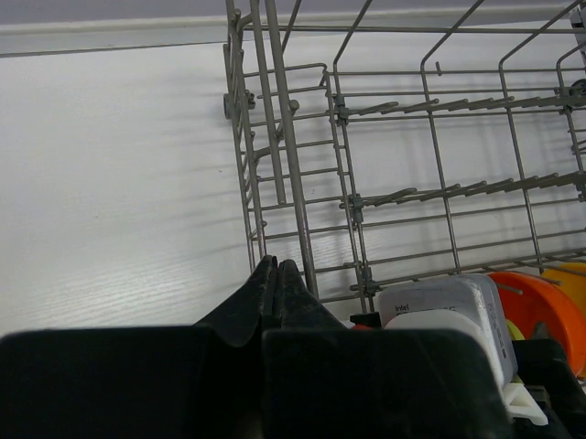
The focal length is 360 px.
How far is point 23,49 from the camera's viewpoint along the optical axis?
364mm

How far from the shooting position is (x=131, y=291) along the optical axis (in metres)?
0.35

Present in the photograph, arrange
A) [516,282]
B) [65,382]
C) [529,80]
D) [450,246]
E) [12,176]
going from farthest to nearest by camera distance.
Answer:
1. [529,80]
2. [450,246]
3. [12,176]
4. [516,282]
5. [65,382]

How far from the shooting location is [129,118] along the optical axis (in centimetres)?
37.5

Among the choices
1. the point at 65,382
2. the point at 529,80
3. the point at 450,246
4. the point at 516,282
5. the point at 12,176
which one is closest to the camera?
the point at 65,382

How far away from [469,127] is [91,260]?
452 millimetres

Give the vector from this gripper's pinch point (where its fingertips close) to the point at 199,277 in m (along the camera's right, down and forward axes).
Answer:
(-0.093, 0.038, 0.215)

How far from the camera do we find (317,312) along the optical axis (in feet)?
0.29

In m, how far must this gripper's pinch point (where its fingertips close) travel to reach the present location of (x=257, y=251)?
0.23

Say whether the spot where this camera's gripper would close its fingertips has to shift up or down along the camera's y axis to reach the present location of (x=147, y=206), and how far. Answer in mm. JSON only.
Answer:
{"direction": "up", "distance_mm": 35}

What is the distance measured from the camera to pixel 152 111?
0.38m

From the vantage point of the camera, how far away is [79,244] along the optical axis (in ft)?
1.14

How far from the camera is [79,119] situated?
1.195 ft

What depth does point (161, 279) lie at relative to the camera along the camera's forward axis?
0.36 m

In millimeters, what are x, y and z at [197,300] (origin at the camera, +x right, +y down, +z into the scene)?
(-99, 77, 361)

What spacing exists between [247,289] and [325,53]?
0.39 metres

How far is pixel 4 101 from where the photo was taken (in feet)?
1.16

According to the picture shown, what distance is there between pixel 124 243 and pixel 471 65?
1.515ft

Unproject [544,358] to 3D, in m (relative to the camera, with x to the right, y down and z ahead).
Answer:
(0.106, 0.058, 0.152)

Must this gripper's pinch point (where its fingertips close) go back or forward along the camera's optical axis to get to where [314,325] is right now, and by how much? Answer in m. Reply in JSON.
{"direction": "back", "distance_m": 0.070}

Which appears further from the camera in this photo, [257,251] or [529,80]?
[529,80]

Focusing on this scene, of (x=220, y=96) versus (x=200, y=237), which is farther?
(x=220, y=96)

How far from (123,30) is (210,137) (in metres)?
0.15

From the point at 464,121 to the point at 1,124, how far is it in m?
0.51

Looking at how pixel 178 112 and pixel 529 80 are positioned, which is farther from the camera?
pixel 529 80

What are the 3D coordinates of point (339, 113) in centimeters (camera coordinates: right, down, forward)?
(4.7, -12.0, 38.7)

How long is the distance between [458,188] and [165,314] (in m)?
0.34
